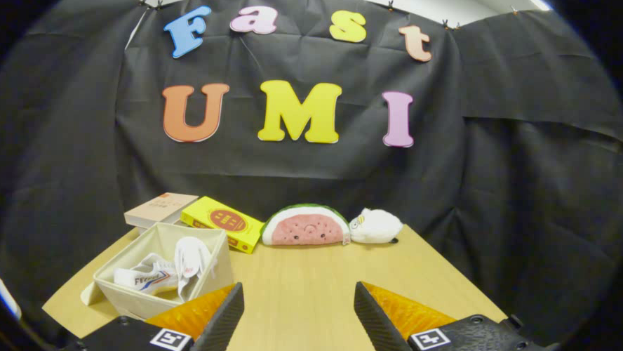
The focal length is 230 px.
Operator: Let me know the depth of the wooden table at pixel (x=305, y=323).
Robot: Roughly 362 millimeters
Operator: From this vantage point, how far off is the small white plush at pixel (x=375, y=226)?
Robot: Roughly 738 millimeters
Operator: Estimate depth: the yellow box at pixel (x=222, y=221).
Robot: Roughly 685 millimeters
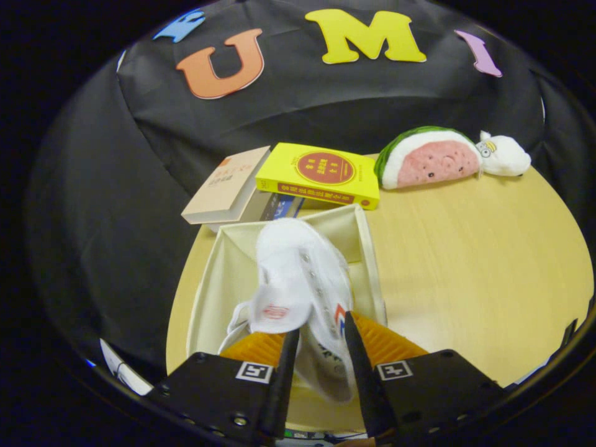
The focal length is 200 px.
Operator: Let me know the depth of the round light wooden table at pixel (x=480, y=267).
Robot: Roughly 239 millimeters
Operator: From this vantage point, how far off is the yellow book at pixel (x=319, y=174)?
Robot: Roughly 418 millimeters
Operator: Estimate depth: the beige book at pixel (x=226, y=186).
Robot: Roughly 438 millimeters
